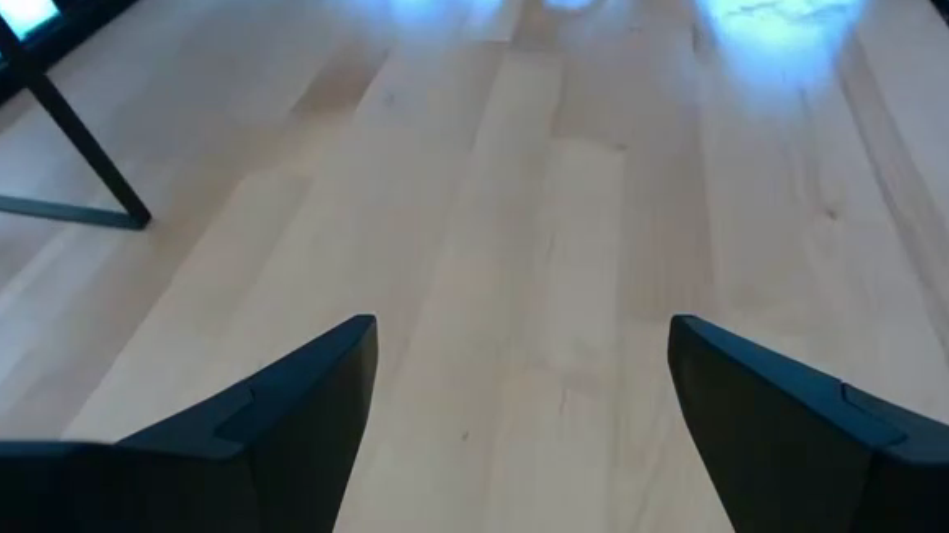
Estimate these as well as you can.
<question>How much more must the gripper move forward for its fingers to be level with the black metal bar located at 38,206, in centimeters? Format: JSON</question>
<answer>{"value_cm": 21.9}</answer>
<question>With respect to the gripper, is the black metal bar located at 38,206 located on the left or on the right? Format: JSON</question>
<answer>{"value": "left"}</answer>
